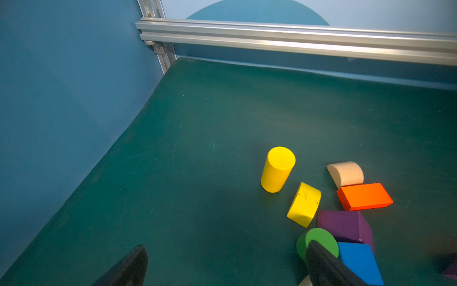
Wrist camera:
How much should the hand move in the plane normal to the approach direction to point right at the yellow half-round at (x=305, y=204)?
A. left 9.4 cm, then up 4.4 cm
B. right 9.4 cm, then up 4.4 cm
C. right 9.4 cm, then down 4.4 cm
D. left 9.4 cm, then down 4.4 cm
C.
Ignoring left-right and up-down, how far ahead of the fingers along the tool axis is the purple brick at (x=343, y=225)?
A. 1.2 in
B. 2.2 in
B.
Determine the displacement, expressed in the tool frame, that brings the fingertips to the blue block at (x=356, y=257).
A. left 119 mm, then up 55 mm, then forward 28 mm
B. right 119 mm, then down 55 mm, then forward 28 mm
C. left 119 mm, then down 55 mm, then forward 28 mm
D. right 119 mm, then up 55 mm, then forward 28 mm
B.
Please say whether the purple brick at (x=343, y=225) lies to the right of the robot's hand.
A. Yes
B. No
A.
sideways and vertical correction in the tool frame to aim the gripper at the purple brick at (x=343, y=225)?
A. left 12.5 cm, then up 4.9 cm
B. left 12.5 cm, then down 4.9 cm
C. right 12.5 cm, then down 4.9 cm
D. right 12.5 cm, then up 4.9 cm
C.
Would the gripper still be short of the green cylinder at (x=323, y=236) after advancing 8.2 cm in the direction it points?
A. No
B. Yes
A.
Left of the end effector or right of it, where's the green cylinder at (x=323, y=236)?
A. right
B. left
A.
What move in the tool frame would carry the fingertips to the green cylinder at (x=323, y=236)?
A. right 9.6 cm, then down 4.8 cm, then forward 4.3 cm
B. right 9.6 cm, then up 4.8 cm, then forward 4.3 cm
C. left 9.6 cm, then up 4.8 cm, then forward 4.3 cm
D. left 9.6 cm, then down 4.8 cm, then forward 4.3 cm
A.
